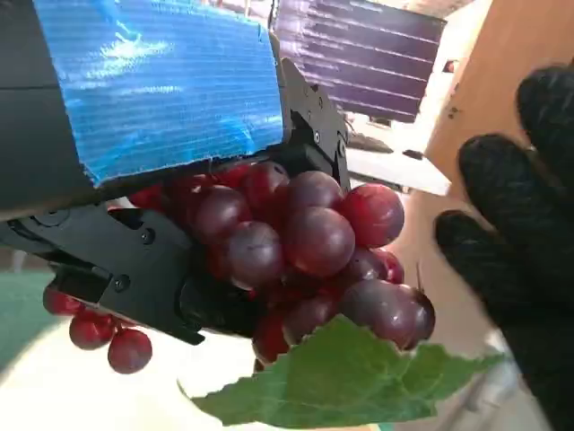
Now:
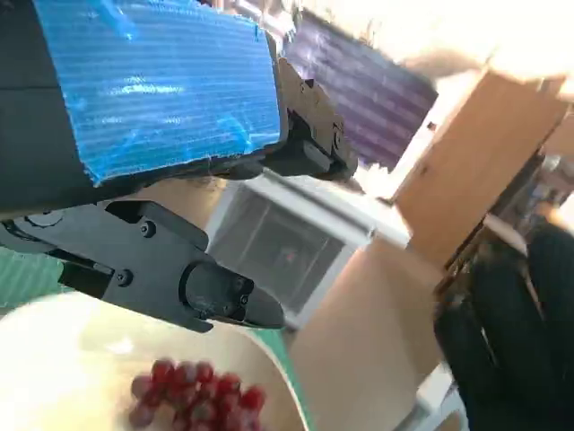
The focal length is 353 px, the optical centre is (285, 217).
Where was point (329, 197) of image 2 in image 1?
[353, 164]
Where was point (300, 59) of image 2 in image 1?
[290, 32]
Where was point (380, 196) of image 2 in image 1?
[408, 149]
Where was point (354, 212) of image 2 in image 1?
[382, 173]
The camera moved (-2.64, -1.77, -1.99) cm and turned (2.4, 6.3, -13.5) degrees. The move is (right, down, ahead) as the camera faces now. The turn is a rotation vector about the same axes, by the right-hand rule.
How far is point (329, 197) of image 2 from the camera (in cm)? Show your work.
In image 1: (353, 164)
Lens distortion: small
Corrected for the turn = (353, 164) rotated by (-2.4, -6.3, 13.5) degrees = (322, 192)
Shift in x = 322 - 329 = -7 px, too small to triangulate
Estimated depth ≈ 126.1 cm
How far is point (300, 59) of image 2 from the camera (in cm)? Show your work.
In image 1: (290, 32)
Lens distortion: small
Corrected for the turn = (290, 32) rotated by (-2.4, -6.3, 13.5) degrees = (292, 52)
Shift in x = 292 - 300 = -8 px, too small to triangulate
Estimated depth ≈ 124.4 cm
